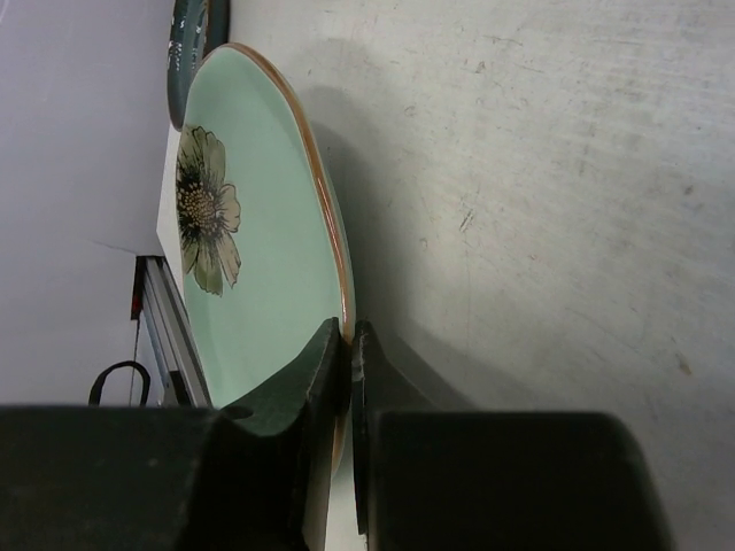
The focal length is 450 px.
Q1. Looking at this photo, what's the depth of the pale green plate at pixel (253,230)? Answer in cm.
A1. 22.7 cm

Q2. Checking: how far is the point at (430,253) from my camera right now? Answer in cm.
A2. 14.7 cm

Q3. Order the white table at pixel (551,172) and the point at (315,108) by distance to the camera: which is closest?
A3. the white table at pixel (551,172)

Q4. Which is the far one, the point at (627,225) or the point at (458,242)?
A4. the point at (458,242)

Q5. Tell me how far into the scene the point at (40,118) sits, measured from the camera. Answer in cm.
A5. 46.7 cm

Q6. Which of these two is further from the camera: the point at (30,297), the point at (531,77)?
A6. the point at (30,297)

